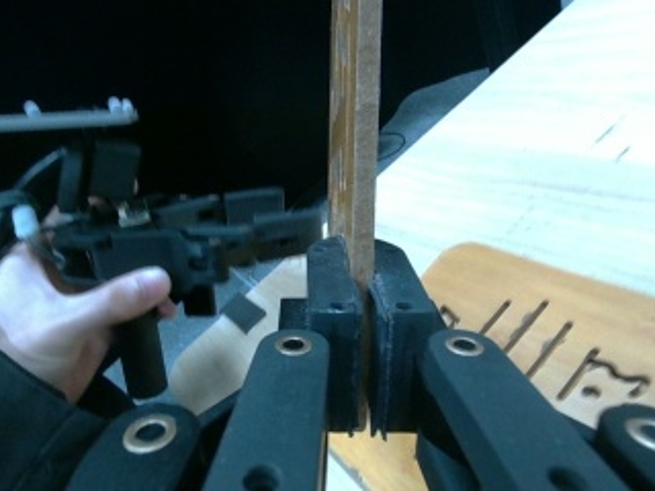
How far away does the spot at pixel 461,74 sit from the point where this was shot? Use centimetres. 155 cm.
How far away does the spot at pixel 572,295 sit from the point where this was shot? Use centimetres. 21 cm.
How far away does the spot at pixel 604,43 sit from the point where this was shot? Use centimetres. 39 cm.
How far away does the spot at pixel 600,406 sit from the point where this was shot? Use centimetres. 17 cm.
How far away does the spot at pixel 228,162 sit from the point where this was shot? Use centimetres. 120 cm.
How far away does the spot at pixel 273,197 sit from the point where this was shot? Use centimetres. 30 cm.
